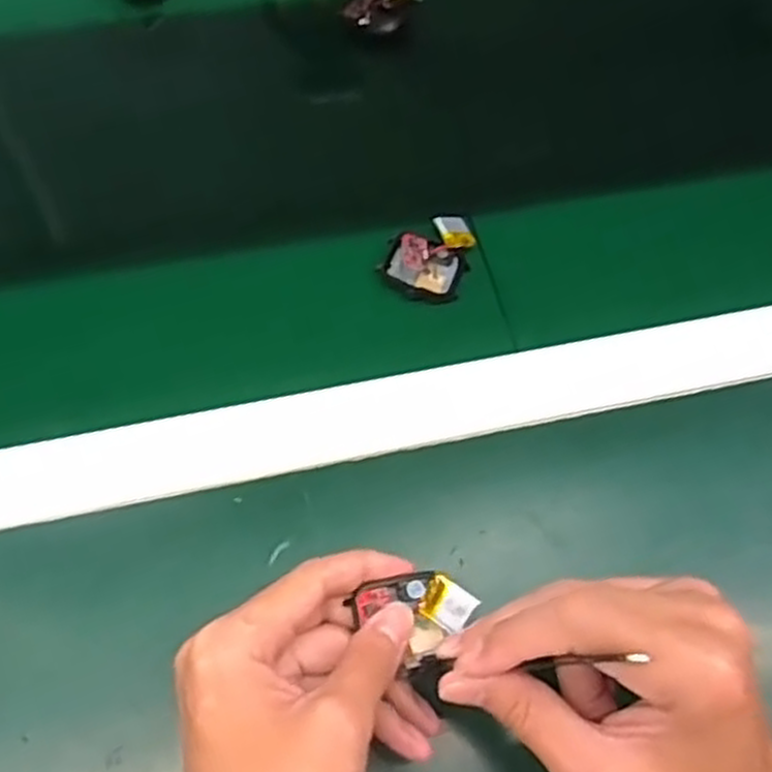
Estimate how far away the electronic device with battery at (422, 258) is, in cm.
46.6
